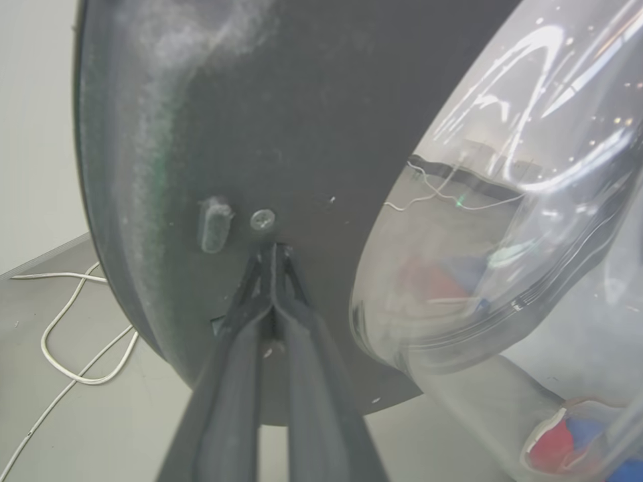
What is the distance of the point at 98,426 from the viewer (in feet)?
1.707

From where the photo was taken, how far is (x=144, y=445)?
508 millimetres

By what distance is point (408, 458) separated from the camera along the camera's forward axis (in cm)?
53.8

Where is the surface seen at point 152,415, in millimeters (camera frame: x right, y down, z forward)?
(-294, 304, 544)

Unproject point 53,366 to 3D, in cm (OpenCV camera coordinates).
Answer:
(-53.2, 25.2, 59.6)

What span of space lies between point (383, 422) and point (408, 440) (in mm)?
45

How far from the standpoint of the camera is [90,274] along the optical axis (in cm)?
78.5

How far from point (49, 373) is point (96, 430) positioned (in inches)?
7.01

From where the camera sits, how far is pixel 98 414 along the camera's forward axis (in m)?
0.534

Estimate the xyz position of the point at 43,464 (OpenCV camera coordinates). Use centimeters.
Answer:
(-44.3, 36.1, 46.9)

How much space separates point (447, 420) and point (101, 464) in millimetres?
573

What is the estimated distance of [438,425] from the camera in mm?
579

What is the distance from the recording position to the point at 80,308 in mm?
705

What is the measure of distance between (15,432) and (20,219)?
416 millimetres

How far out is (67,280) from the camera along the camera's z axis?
0.768 metres

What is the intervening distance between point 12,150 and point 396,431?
2.834 feet

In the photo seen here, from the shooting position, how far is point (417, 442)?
55.7 centimetres

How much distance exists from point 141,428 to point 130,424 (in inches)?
0.86
